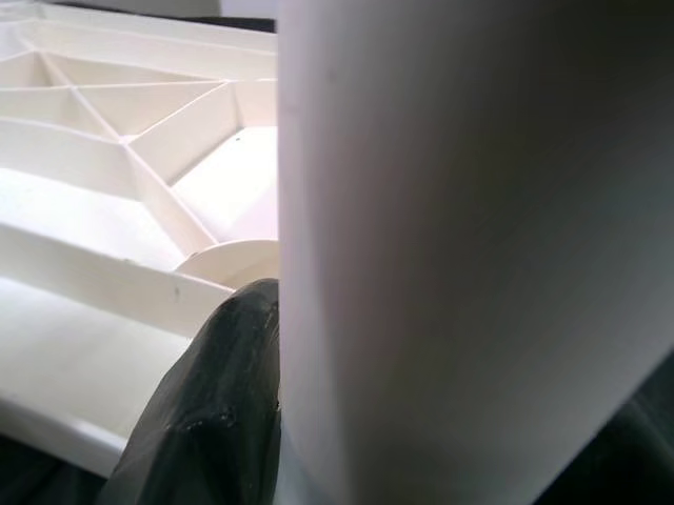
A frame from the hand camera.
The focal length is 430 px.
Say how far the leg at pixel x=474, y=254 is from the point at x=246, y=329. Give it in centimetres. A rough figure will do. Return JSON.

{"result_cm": 4}

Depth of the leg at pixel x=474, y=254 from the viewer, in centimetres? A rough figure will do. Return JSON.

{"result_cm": 5}

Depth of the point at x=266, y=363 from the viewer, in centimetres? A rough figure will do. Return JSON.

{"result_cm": 6}

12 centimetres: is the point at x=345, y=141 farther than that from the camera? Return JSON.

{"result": false}

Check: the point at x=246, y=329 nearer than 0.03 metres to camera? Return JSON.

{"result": false}

